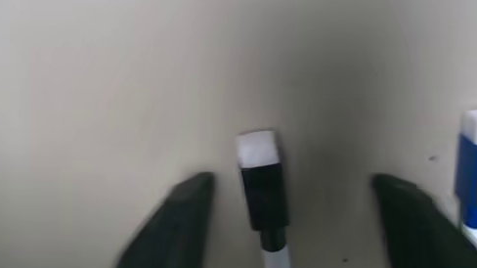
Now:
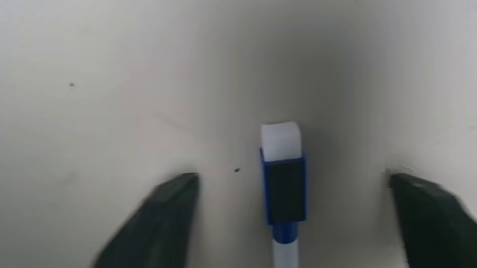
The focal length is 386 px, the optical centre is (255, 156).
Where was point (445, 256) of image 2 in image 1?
on the gripper
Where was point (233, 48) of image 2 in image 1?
[439, 40]
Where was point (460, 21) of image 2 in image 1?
out of view
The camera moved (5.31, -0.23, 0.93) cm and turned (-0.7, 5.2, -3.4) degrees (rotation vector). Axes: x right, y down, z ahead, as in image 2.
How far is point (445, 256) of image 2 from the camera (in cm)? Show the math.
In image 1: it moves with the camera, so can't triangulate
Estimated depth ≈ 9.1 cm
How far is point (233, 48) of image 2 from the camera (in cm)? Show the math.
In image 1: (439, 40)
Lens distortion: small
Without the rotation = (439, 40) rotated by (0.7, -5.2, 3.4) degrees = (405, 49)
Disparity in x = 405 − 233 = 172 px
Pixels from centre = 405 − 255 = 150 px
Depth = (focal length × move right − pixels from centre × move ahead) / disparity = (386 × 5.31 − 150 × 0.93) / 172 = (2049.66 − 139.5) / 172 = 1910.16 / 172 = 11.1 cm
